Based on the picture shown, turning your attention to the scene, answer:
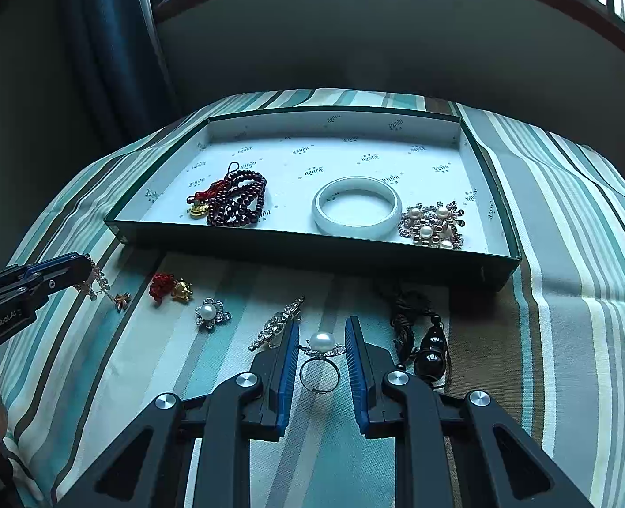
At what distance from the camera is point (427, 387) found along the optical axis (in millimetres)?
70

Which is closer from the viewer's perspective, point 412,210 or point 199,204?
point 412,210

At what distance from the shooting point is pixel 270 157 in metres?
0.28

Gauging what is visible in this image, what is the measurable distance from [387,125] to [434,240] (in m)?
0.18

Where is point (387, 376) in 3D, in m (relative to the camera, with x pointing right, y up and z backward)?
(0.023, -0.038, -0.077)

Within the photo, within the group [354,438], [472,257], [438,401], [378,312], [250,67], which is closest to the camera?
[438,401]

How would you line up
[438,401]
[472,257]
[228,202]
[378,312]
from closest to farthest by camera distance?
[438,401]
[472,257]
[378,312]
[228,202]

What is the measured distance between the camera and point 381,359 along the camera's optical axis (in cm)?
8.8

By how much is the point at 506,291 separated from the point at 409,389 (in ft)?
0.41

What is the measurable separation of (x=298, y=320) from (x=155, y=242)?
0.14 m

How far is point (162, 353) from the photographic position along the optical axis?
0.15 meters

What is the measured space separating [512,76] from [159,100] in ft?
3.60

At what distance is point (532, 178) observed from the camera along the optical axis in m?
0.22

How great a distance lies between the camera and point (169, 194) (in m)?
0.27

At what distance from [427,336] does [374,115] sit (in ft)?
0.83

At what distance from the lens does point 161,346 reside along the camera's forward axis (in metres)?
0.15

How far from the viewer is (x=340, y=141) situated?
0.29 metres

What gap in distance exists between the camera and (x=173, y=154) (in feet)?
0.93

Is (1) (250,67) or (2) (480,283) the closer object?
(2) (480,283)

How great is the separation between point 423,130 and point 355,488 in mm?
331

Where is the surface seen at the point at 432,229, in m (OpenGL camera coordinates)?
(0.083, 0.018, -0.175)

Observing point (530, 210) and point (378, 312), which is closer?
point (378, 312)

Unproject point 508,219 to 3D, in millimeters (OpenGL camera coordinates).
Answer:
(128, 24, -143)
